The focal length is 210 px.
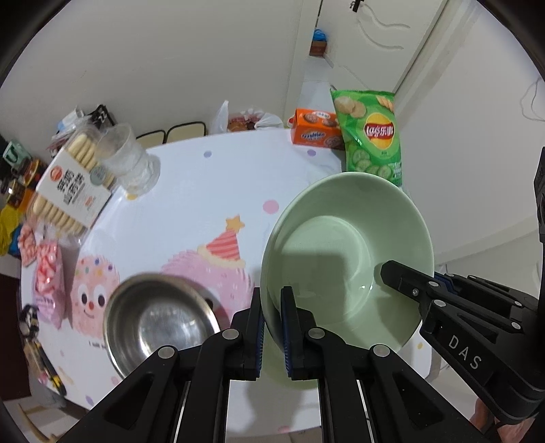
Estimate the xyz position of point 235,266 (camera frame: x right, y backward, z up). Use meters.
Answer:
(-0.055, -0.302, -0.039)

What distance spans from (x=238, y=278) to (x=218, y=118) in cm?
78.1

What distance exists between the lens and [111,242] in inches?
11.55

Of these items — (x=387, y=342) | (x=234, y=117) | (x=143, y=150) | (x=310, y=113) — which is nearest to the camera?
(x=387, y=342)

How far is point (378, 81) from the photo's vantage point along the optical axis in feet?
3.21

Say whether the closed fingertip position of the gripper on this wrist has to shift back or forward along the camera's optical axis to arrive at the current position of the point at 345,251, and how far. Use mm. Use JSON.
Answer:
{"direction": "forward", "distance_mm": 31}

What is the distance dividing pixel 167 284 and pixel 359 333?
0.734 ft

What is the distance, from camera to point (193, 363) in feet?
0.21

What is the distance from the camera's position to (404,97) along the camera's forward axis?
0.88 m

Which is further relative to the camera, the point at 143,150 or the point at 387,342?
the point at 143,150

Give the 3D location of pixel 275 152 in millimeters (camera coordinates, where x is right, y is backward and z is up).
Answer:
(4, -360, 158)

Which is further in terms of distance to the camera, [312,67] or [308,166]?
[312,67]

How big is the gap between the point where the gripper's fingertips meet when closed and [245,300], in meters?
0.17

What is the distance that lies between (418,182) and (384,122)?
1.06 m

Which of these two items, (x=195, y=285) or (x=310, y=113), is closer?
(x=195, y=285)

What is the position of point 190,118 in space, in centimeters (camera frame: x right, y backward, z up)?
(-42.9, -88.7, 62.1)

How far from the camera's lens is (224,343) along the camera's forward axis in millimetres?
70

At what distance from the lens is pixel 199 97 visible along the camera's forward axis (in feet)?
2.52

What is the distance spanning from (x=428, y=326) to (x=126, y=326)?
34.7cm

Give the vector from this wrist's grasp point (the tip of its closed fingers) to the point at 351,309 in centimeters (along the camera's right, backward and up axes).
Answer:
(6.4, -2.8, -2.3)

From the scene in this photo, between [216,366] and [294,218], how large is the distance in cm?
9.7

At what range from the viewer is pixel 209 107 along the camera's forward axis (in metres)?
0.85

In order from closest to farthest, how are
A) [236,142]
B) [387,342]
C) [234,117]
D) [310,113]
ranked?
[387,342], [310,113], [236,142], [234,117]

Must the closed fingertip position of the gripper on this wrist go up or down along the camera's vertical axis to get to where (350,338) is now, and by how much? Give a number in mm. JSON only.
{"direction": "down", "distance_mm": 40}

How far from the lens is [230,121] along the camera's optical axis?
96.0cm

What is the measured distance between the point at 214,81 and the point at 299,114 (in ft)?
2.22

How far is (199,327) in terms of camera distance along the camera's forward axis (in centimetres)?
26.9
